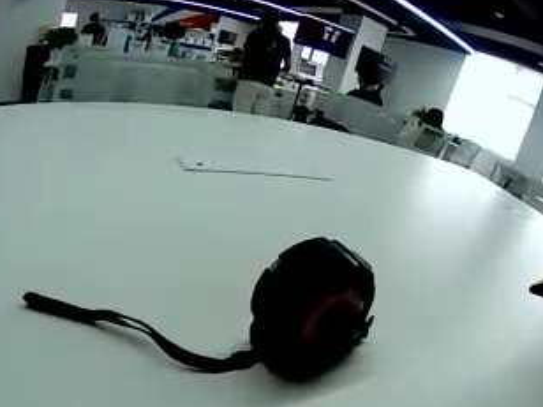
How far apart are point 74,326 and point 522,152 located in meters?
6.35

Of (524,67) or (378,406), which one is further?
(524,67)

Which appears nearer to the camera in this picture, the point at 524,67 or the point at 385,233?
the point at 385,233

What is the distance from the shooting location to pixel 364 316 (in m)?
0.25

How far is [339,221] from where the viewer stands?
52.6cm

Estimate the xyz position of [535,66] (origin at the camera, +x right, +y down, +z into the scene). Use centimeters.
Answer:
(418.9, -263.4, 481.1)

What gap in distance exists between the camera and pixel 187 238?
37.4 cm

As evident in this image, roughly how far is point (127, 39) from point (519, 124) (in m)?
6.03

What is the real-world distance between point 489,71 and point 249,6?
15.298 ft

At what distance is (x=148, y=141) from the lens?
67.5cm

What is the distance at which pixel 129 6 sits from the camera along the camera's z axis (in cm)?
633.2

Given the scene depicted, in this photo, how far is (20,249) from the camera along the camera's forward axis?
28.8 centimetres

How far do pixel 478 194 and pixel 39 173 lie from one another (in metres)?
1.35

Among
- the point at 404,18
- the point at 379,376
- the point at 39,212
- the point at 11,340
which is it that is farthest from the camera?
the point at 404,18

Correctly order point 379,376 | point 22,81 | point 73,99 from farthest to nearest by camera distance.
point 22,81 → point 73,99 → point 379,376

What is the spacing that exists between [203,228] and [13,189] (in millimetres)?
259

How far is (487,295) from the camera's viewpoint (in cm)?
44.3

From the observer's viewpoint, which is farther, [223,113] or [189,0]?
[189,0]

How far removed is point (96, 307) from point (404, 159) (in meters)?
1.27

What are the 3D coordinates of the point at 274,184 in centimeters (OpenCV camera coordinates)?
(0.4, -3.2, 60.3)

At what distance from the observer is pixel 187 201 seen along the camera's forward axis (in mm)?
461

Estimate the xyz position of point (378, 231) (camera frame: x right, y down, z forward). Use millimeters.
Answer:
(156, 39, 534)

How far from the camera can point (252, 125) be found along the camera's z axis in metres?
1.06
